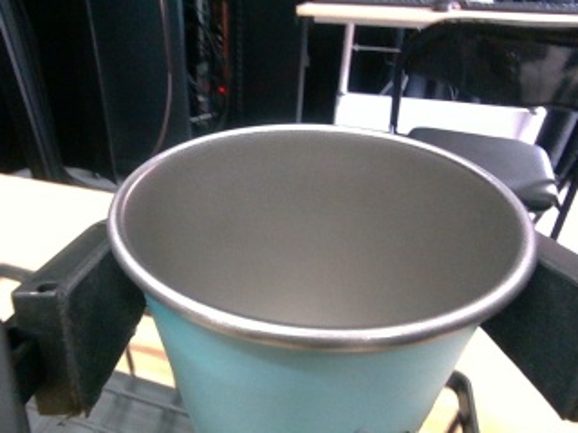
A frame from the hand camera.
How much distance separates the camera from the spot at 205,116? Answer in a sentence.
I'd estimate 6.3 feet.
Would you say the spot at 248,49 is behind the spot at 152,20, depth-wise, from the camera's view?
yes
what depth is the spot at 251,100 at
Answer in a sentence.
It's roughly 6.1 feet from the lens.
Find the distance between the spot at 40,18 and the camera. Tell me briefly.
4.0 feet or so.
